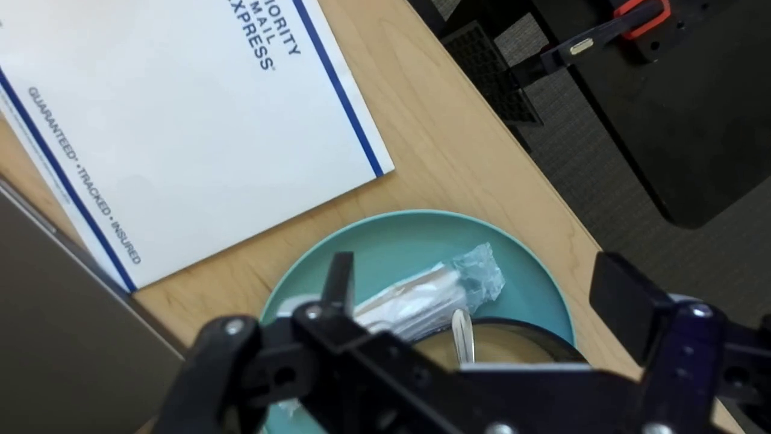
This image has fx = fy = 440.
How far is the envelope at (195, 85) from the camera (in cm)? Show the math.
Physical span ~ 23.3 cm
Edges: (33, 161), (328, 24)
Apparent span = sqrt((328 - 33)**2 + (161 - 24)**2) = 325 px
Depth = focal length * physical span / apparent span = 440 * 23.3 / 325 = 31.5 cm
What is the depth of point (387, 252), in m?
0.350
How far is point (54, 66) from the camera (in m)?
0.308
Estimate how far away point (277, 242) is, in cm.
34.5
